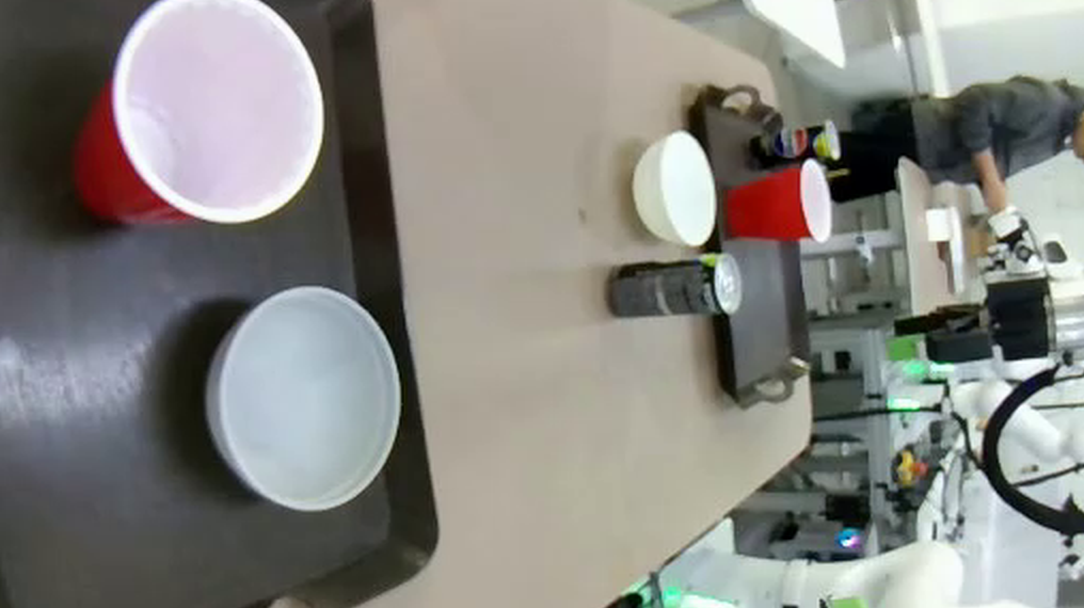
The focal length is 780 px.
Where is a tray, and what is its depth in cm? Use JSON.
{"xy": [116, 538], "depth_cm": 32.7}
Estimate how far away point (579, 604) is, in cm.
64.9
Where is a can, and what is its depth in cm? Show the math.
Pixel: (698, 284)
Opposite edges: (608, 287), (738, 284)
Apparent size = sqrt((738 - 608)^2 + (287 - 284)^2) = 130 px
Physical size ≈ 11.6 cm
Distance = focal length * physical size / apparent size = 780 * 11.6 / 130 = 69.6 cm
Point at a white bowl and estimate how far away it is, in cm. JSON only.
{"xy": [306, 400], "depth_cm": 42.1}
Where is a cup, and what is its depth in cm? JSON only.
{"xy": [201, 129], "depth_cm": 35.2}
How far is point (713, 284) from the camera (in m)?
0.646
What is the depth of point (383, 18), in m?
0.494
